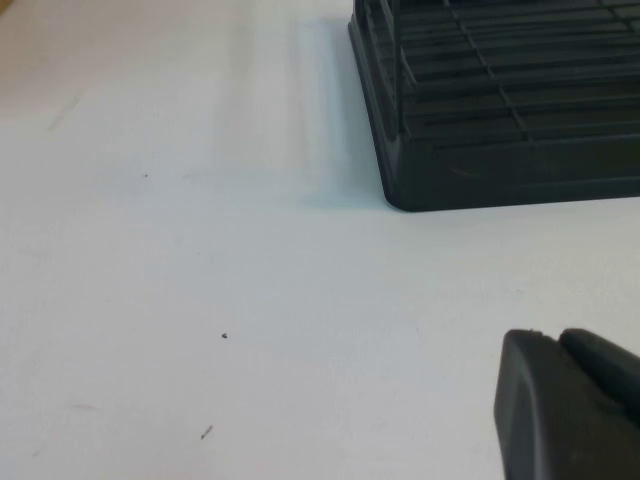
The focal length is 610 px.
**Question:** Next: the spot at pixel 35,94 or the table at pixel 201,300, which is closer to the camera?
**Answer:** The table at pixel 201,300.

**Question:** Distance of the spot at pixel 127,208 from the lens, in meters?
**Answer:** 0.40 m.

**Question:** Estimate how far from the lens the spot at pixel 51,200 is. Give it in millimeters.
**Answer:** 413 mm.

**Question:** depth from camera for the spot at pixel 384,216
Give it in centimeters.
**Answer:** 37 cm.

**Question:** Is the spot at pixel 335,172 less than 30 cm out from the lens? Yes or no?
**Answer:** No.

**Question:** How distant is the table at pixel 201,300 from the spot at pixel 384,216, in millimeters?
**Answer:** 120 mm.

